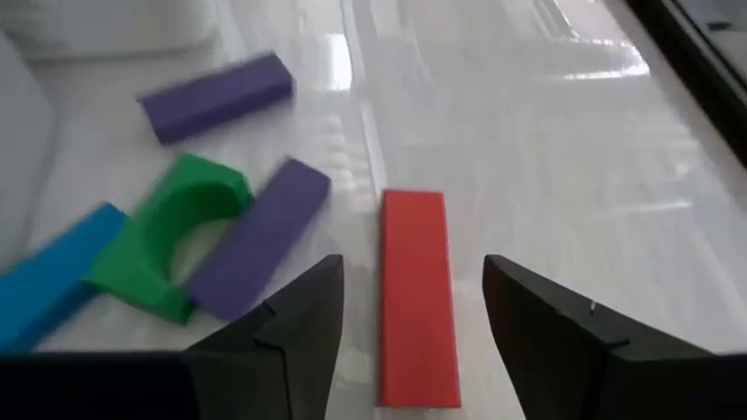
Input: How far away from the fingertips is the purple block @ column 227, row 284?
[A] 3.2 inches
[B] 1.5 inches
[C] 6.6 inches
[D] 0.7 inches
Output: [A] 3.2 inches
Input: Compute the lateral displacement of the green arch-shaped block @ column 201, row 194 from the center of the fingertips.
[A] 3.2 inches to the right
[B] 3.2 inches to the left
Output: [B] 3.2 inches to the left
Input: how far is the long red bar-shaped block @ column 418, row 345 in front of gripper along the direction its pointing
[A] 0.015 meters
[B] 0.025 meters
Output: [B] 0.025 meters
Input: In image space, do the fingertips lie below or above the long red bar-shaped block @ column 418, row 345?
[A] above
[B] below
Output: [A] above
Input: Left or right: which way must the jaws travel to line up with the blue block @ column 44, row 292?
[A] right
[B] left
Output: [B] left
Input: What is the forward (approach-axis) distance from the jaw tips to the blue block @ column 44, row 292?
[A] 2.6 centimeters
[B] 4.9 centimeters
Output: [A] 2.6 centimeters
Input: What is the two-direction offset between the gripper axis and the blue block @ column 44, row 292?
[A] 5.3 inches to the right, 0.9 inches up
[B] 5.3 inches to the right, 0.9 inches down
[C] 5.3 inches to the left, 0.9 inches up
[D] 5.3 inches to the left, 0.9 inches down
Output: [D] 5.3 inches to the left, 0.9 inches down
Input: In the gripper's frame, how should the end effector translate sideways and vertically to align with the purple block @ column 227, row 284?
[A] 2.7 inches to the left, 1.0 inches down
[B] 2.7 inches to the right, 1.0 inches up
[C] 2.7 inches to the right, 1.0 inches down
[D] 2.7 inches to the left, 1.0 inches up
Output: [A] 2.7 inches to the left, 1.0 inches down
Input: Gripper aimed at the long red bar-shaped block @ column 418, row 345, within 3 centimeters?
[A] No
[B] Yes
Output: [A] No
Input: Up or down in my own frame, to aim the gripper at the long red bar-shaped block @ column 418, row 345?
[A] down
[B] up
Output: [A] down
